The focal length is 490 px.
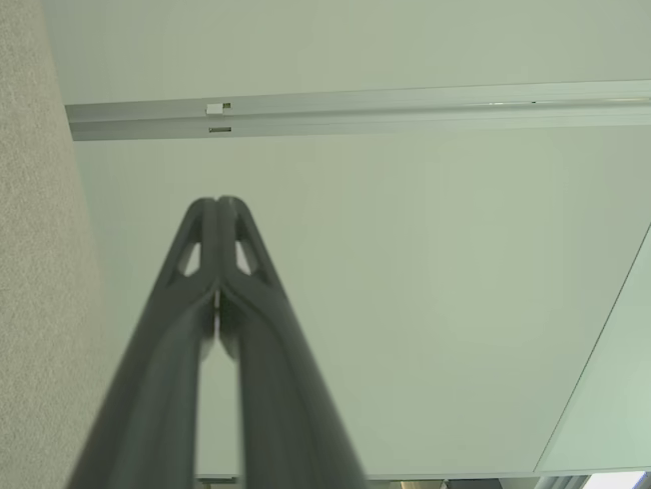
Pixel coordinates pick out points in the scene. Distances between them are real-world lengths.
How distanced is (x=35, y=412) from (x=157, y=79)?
486 millimetres

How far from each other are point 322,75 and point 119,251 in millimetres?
458

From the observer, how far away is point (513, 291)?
950 millimetres

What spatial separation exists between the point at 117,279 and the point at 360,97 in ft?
1.73

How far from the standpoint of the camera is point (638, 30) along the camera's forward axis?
72.1 cm

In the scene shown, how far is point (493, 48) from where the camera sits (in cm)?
69.5

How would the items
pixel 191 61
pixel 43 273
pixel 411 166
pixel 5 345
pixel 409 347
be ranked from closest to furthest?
pixel 5 345 → pixel 43 273 → pixel 191 61 → pixel 411 166 → pixel 409 347

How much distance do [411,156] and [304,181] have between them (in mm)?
160

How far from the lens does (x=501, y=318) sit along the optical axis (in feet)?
3.23

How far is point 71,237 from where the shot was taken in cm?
36.2

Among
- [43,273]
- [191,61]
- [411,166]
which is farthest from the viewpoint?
[411,166]

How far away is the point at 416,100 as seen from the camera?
71.9cm

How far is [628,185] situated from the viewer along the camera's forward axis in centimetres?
86.3

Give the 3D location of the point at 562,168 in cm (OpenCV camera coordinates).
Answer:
(34.9, -11.7, 82.3)

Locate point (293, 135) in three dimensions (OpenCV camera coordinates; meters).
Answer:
(-0.044, -0.158, 0.716)

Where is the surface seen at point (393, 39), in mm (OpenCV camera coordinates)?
(91, -267, 654)

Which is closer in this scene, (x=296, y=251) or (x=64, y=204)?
(x=64, y=204)

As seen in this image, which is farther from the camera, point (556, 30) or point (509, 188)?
point (509, 188)

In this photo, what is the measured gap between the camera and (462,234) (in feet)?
2.83

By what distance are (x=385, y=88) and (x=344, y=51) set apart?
0.08m

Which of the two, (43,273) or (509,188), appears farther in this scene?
(509,188)

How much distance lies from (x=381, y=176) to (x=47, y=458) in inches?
23.34

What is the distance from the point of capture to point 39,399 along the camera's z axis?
0.30 metres
